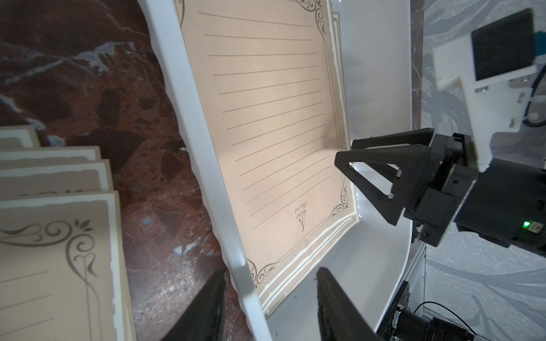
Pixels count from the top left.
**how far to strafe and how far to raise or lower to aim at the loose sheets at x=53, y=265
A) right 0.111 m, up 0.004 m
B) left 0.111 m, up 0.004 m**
B

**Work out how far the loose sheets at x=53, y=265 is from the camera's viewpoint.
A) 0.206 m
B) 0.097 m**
B

